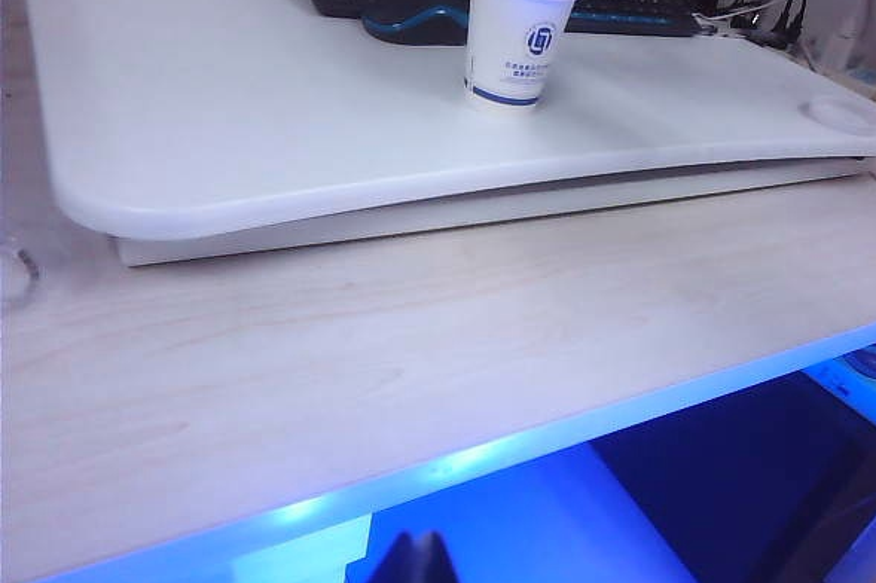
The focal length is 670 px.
Q: fingertip offset to the small white paper cup in gripper frame?

Right 2.6 cm / up 2.6 cm / forward 39.3 cm.

